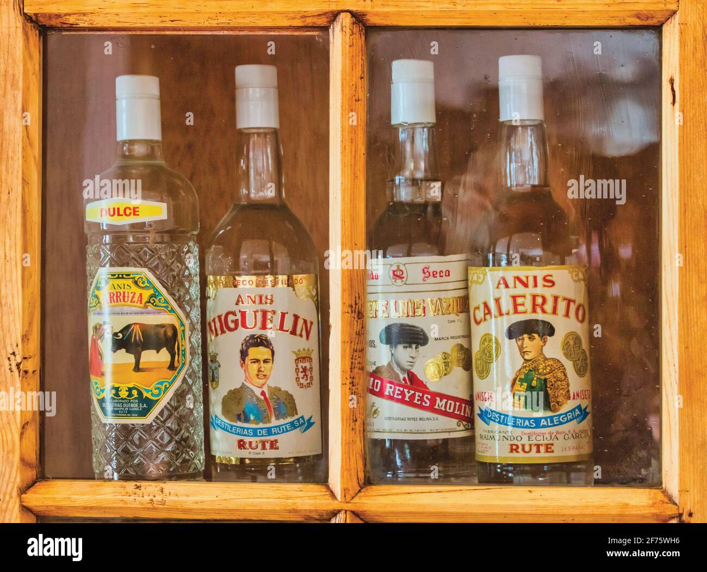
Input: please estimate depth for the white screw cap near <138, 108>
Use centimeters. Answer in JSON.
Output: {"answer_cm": 91.6}
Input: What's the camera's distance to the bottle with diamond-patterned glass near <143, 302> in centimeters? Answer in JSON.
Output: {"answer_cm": 89.5}
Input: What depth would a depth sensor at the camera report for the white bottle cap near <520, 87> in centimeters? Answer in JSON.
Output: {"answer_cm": 91.3}
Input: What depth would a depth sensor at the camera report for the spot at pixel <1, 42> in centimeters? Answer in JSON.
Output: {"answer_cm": 87.1}
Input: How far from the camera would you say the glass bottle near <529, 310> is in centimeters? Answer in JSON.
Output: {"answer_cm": 87.7}
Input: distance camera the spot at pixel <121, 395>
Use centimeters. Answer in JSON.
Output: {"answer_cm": 89.5}
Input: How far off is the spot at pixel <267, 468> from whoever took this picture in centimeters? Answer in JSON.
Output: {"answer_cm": 89.4}
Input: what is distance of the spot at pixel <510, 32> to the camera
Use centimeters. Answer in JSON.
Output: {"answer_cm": 88.6}
